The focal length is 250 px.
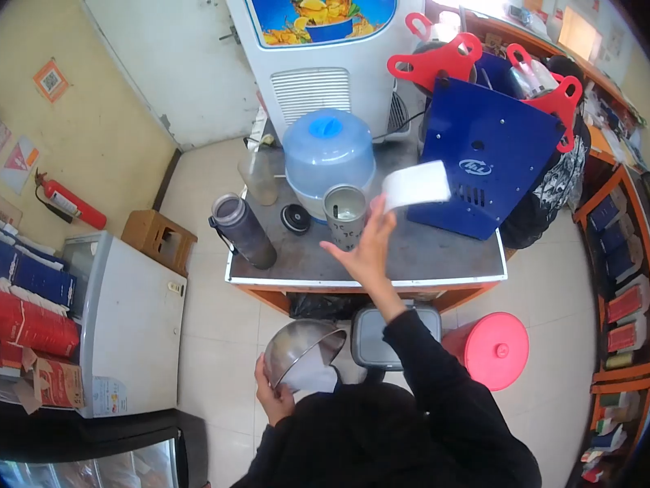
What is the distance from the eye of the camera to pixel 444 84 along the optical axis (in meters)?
0.29

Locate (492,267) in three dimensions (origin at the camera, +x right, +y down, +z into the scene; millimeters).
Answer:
(465, 66, 582)

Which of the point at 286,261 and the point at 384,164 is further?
the point at 384,164

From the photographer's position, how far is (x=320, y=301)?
4.037 feet

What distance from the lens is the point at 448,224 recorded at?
2.038 feet

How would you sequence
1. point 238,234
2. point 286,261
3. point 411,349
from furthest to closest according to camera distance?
point 286,261, point 238,234, point 411,349

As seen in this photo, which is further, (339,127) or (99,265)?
(99,265)

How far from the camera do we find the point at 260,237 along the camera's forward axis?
21.75 inches

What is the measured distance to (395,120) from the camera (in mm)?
759

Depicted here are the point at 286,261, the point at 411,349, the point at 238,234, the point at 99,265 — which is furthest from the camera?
the point at 99,265

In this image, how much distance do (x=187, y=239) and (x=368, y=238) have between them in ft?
5.12

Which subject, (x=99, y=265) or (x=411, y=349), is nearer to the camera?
(x=411, y=349)

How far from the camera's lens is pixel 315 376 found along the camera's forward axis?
48.4 cm

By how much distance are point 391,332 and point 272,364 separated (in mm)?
218

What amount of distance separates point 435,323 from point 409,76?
855 mm

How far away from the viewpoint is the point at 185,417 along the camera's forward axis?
3.714 ft

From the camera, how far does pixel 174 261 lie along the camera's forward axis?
4.752 feet

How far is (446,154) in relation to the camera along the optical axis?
41.7 cm

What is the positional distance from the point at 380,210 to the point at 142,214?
1443 mm

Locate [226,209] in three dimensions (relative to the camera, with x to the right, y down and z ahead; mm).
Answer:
(-193, -68, 466)

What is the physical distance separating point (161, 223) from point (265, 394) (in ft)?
4.33

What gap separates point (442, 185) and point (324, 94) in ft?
1.40

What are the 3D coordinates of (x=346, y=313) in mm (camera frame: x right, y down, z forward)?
(108, 339, 1204)
